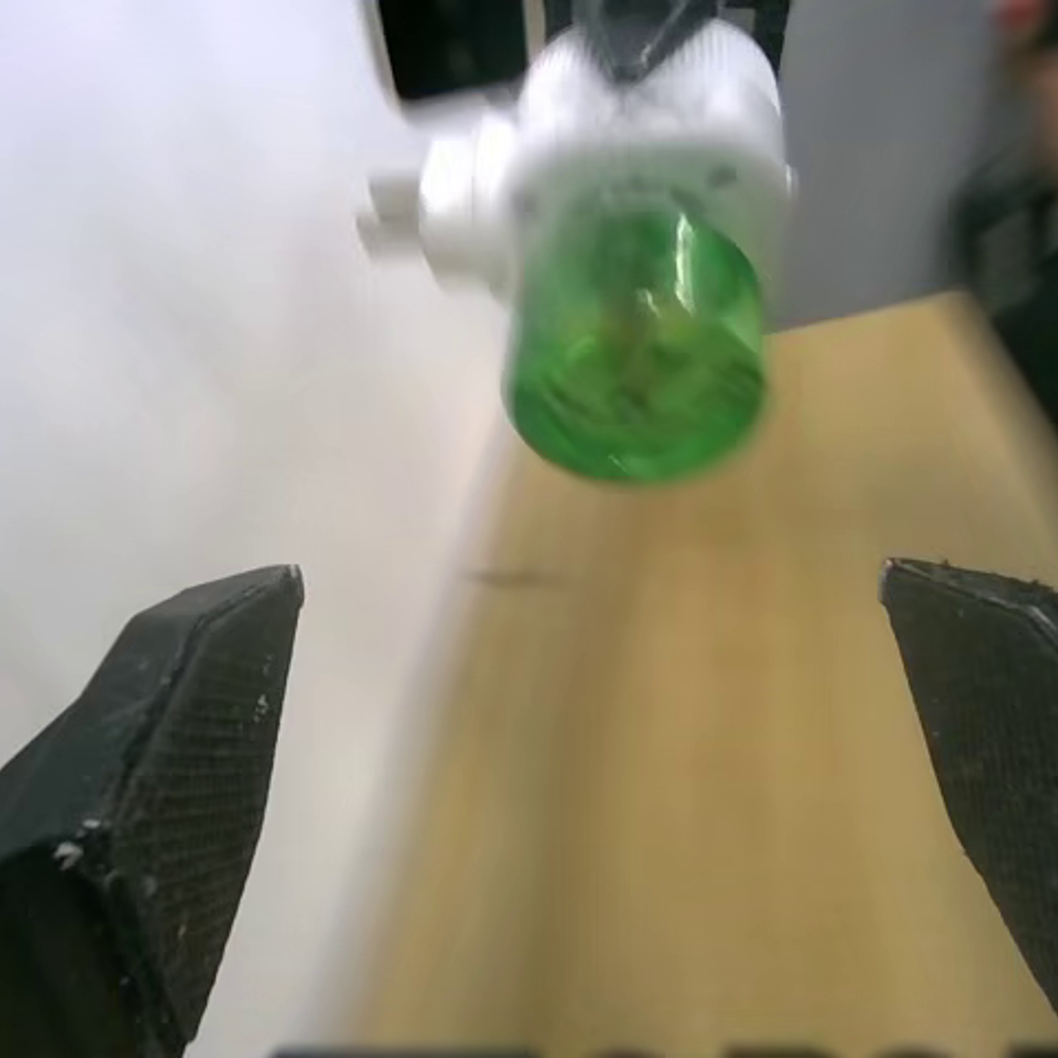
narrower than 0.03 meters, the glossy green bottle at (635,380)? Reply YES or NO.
NO.

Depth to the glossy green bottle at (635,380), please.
About 14.3 centimeters.

